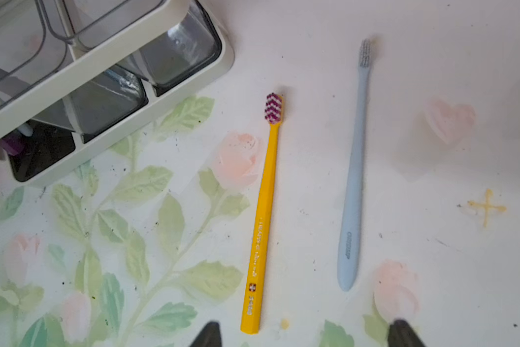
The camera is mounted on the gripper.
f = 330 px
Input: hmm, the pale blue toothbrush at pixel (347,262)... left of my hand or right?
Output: right
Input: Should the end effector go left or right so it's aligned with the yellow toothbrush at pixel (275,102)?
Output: left
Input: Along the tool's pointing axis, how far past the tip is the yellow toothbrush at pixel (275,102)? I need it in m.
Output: 0.195
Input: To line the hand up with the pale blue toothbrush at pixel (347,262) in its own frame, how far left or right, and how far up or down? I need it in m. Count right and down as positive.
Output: [0.032, 0.102]
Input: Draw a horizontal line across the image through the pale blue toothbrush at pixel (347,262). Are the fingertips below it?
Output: yes
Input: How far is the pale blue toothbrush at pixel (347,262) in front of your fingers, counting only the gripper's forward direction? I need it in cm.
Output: 12.9
